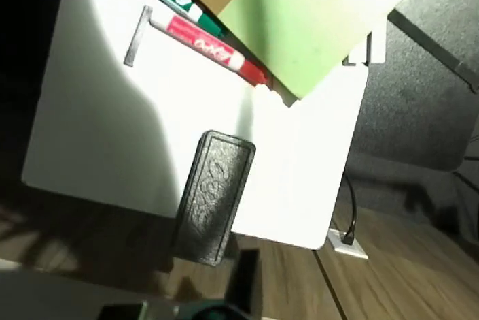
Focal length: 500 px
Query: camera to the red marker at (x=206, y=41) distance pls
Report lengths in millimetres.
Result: 468 millimetres, roughly.
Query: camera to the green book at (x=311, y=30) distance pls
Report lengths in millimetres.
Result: 462 millimetres, roughly.
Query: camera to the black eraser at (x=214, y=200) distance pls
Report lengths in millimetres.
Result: 479 millimetres, roughly.
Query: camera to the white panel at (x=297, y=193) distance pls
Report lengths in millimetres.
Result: 509 millimetres, roughly.
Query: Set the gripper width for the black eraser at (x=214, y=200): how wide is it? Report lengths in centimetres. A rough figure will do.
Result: Approximately 5 centimetres.
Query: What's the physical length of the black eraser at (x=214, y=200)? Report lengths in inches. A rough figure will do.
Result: Around 5 inches, longest side.
